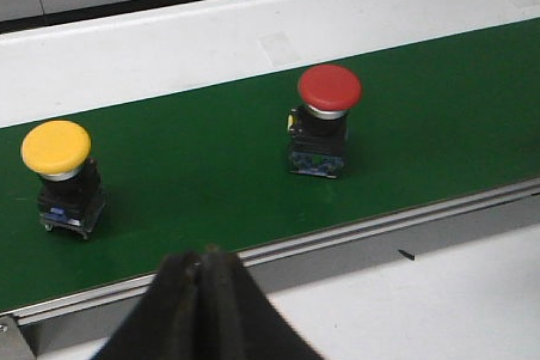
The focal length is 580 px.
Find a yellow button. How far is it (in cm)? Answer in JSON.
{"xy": [56, 147], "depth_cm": 32.5}
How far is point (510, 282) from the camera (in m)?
0.431
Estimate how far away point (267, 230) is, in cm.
37.9
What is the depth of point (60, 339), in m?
0.408
